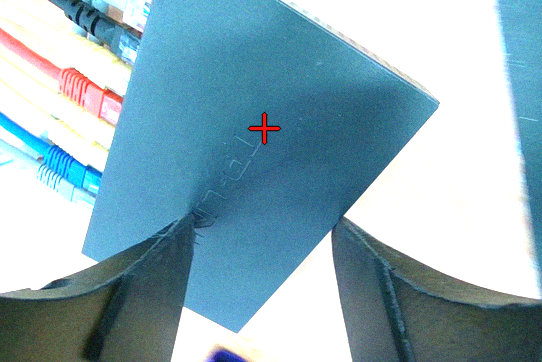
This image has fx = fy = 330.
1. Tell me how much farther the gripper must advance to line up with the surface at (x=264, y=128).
about 2.1 centimeters
